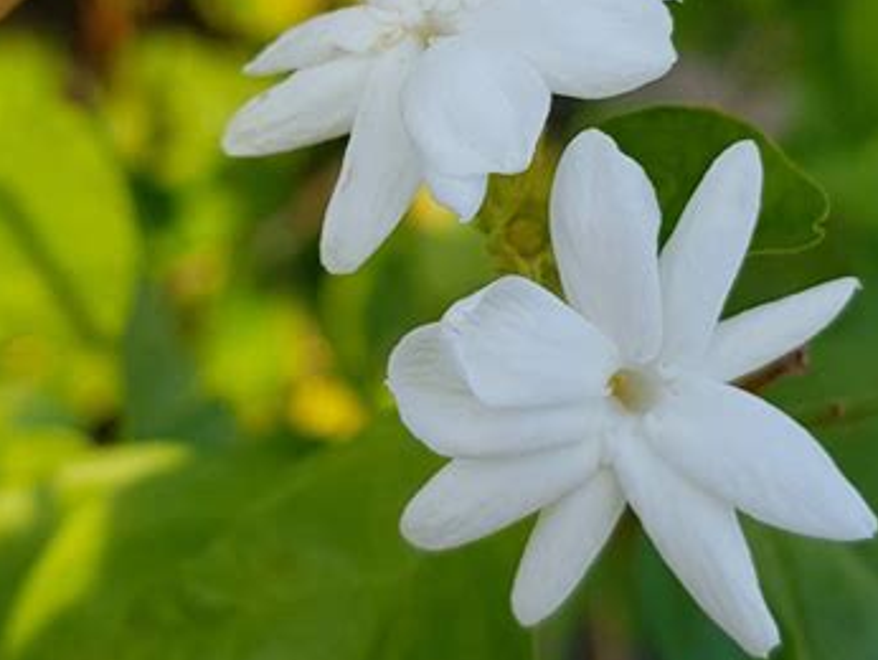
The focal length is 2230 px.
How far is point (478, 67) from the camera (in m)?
0.160
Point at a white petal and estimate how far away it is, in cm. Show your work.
Location: (607, 242)
Opposite edges: (584, 133), (635, 361)
Apparent size = sqrt((635 - 584)**2 + (361 - 133)**2) = 234 px
Actual size ~ 1.7 cm
Depth = focal length * actual size / apparent size = 2230 * 1.7 / 234 = 16.2 cm
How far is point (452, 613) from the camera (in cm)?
19.7
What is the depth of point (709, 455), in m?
0.157
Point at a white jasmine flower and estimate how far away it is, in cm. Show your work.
Location: (628, 399)
Opposite edges: (592, 130), (744, 648)
Apparent size = sqrt((744 - 592)**2 + (648 - 130)**2) = 540 px
Actual size ~ 3.9 cm
Depth = focal length * actual size / apparent size = 2230 * 3.9 / 540 = 16.1 cm
